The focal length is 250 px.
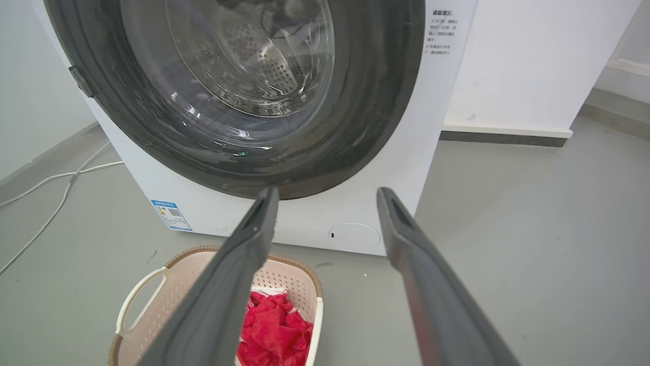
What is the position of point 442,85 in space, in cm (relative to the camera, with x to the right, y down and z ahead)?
(15.4, -12.1, 31.8)

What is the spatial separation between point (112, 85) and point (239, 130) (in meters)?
0.197

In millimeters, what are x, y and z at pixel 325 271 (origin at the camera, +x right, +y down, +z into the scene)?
(6, 219, 599)

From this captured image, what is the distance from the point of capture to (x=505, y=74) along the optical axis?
806 mm

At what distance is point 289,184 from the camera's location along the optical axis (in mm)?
423

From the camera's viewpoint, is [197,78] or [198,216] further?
[198,216]

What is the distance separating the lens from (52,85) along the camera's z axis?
37.77 inches

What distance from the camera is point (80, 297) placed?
0.571 meters

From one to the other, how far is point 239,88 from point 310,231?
333 mm

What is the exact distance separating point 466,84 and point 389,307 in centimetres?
76.6

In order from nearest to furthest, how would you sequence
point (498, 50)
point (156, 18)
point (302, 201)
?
point (156, 18)
point (302, 201)
point (498, 50)

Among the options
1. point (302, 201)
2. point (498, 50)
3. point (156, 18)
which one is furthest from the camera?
point (498, 50)

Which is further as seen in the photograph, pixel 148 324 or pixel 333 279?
pixel 333 279

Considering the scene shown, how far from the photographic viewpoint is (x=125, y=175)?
940 mm

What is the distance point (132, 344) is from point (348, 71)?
1.704ft

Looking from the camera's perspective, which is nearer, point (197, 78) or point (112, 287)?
point (197, 78)

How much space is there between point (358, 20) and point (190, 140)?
0.328 metres

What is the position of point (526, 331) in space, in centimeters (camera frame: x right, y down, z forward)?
(40.8, 30.4, 47.8)

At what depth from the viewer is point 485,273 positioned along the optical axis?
22.70 inches

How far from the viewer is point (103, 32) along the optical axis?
1.085 feet

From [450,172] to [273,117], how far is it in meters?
0.686

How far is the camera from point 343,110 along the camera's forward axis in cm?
33.6

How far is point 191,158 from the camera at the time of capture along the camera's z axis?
1.453ft
